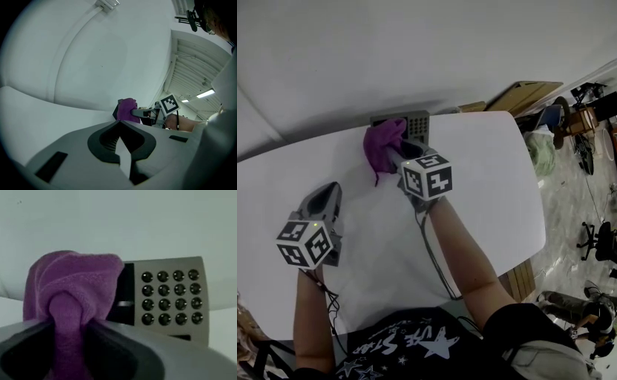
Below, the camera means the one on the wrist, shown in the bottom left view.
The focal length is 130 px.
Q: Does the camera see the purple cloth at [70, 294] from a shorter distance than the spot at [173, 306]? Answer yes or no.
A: Yes
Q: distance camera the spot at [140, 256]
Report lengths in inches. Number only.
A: 11.2
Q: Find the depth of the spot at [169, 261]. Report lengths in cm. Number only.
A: 13.5
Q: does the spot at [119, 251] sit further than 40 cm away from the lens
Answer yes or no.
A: No
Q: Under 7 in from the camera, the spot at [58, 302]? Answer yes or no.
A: Yes
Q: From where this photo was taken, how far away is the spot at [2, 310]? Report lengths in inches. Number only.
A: 9.2
